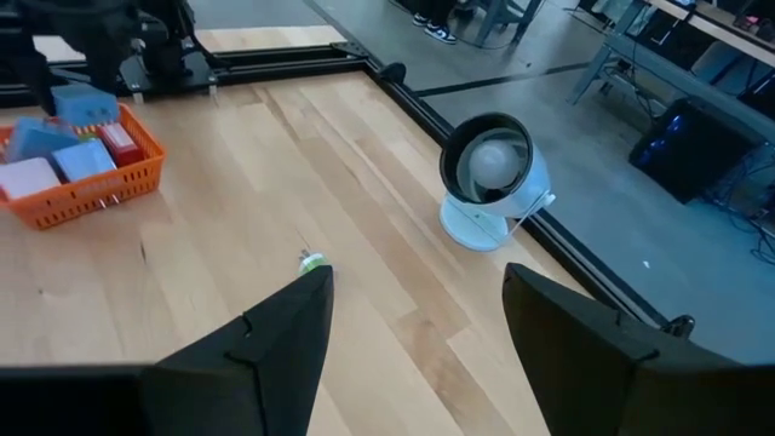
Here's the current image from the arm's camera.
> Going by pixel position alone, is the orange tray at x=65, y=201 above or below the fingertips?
Above.
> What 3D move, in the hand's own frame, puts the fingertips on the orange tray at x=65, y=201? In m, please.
left by 0.338, down by 0.072 and forward by 0.282
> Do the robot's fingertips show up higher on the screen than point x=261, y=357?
Yes.
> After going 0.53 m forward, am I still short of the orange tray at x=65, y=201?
No.
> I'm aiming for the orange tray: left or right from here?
left
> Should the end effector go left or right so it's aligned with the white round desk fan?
right
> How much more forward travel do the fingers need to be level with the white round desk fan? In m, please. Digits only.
0.354
